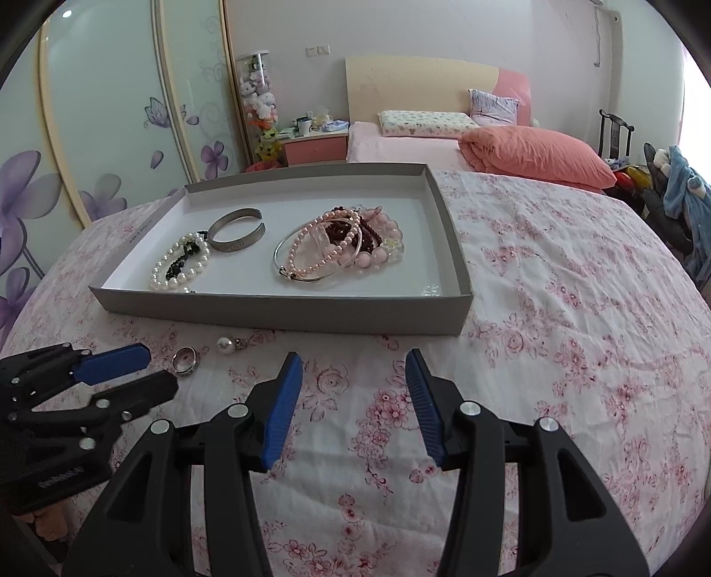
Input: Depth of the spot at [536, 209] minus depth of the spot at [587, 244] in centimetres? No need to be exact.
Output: 5
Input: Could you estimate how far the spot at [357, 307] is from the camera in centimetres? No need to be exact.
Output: 14
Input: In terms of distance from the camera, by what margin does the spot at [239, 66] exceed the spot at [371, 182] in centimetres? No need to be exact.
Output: 110
